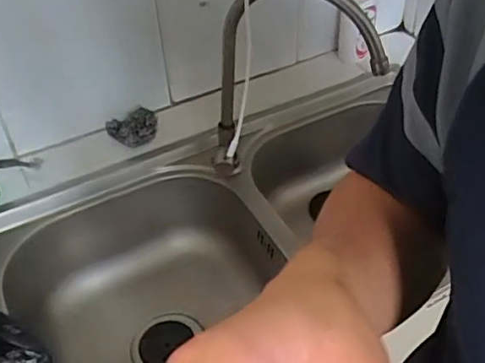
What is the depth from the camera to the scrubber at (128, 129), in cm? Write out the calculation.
Opposite edges: (108, 135), (155, 113)
True size across the view ≈ 7.9 cm
Size in pixels = sqrt((155 - 108)^2 + (135 - 113)^2) = 52 px
Focal length ≈ 600 px
Distance from the camera = focal length * true size / size in pixels = 600 * 7.9 / 52 = 91.2 cm
